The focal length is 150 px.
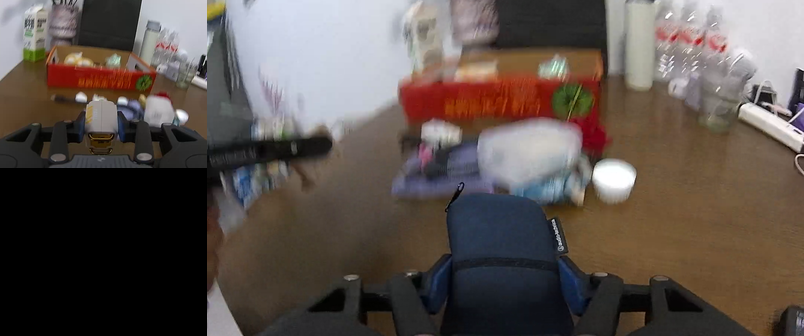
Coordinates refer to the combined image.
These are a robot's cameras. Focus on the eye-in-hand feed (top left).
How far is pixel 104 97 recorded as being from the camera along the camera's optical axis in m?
0.397

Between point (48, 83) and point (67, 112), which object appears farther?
point (48, 83)

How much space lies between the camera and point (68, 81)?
39.3 centimetres

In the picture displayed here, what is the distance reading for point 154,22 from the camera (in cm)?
58.7

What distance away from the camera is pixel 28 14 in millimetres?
470

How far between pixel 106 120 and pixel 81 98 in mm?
233

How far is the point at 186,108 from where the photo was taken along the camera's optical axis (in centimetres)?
41.1

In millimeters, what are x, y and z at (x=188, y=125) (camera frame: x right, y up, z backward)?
(226, -112, -332)

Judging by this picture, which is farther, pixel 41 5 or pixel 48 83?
pixel 41 5

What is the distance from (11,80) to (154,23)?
1.997 feet

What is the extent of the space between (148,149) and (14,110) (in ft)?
1.002

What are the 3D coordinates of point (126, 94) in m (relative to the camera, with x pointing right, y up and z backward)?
(0.068, -0.031, -0.433)

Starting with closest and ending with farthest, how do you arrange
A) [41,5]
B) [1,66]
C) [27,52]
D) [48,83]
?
[48,83] < [41,5] < [27,52] < [1,66]

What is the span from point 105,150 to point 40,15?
540 millimetres

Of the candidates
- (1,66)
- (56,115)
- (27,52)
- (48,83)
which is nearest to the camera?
(56,115)

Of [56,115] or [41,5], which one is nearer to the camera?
[56,115]

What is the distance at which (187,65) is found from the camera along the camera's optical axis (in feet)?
1.733

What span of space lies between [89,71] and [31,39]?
305 millimetres

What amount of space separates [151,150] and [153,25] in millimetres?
634

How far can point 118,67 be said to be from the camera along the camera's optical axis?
0.565m

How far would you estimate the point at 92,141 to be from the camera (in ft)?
0.395

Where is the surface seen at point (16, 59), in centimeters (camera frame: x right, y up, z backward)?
(-50.1, 13.6, -74.0)

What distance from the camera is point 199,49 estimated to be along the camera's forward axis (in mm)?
825
